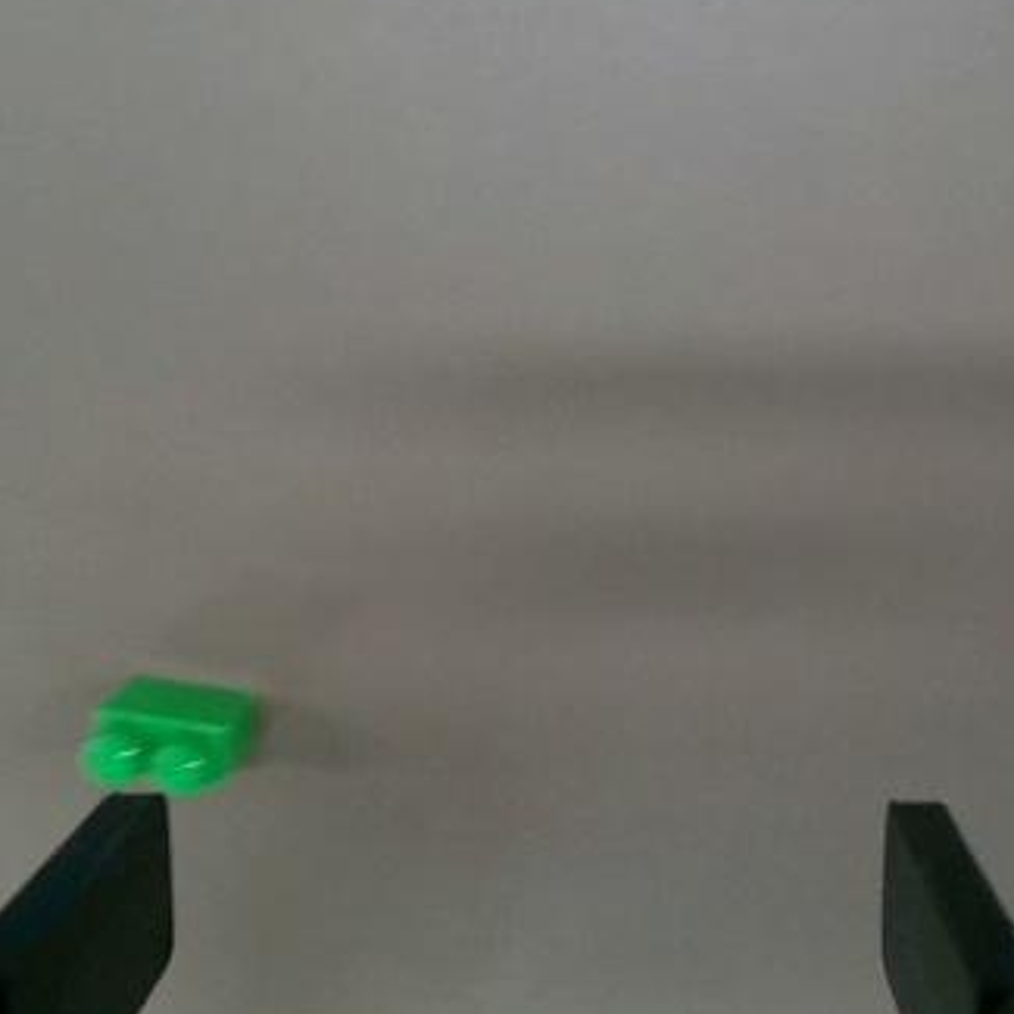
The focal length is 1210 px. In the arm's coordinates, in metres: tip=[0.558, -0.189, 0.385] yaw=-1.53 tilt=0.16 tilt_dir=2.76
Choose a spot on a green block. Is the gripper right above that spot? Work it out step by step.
Green block: pixel (173, 731)
Spot straight below the gripper: (643, 303)
Error right in the picture: about -0.218 m
Error up in the picture: about -0.190 m
Picture right, in the arm's axes = (cos(yaw), sin(yaw)) = (cos(-1.53), sin(-1.53)) = (0.041, -0.999)
Picture up, in the arm's axes = (-sin(yaw), cos(yaw)) = (0.999, 0.041)
Move = error right * picture right + error up * picture up = -0.218 * (0.041, -0.999) + (-0.190) * (0.999, 0.041) = (-0.199, 0.210) m
Goal = tip + move = (0.558, -0.189) + (-0.199, 0.210) = (0.359, 0.021) m
Distance to move = sqrt((-0.199)^2 + 0.210^2) = 0.289 m
Lined up (within 0.02 m)? 0.289 >= 0.02, so no
